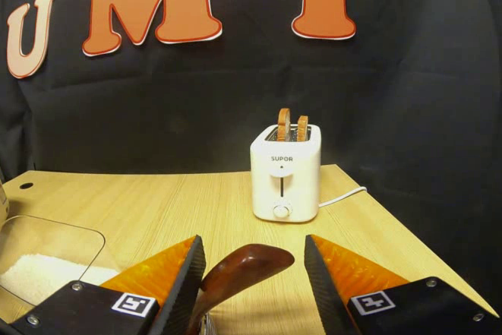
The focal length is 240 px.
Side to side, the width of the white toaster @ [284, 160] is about 12 centimetres.
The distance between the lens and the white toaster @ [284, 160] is 40 centimetres.
